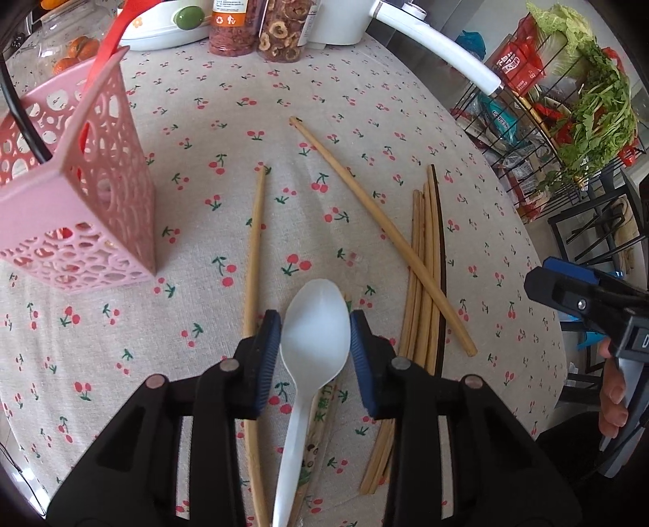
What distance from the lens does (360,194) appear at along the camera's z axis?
17.1cm

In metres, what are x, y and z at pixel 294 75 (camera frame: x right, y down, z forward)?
(-0.021, -0.194, 0.219)

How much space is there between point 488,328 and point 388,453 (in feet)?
0.44

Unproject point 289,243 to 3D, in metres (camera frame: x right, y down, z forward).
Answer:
(-0.014, -0.007, 0.150)

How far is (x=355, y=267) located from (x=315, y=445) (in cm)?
11.0

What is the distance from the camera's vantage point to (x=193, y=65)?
18.8 cm

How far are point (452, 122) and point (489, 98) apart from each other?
17.2 cm

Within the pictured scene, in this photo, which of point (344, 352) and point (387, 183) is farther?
point (387, 183)

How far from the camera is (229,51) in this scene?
203 mm

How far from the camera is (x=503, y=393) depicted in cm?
14.7

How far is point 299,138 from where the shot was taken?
186mm

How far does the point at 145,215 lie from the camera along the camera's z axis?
0.11 meters

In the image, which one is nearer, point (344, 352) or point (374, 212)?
point (344, 352)

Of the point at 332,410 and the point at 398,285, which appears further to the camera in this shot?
the point at 398,285

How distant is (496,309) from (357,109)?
238mm

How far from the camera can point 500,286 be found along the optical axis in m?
0.19

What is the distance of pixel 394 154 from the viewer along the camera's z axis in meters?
0.21
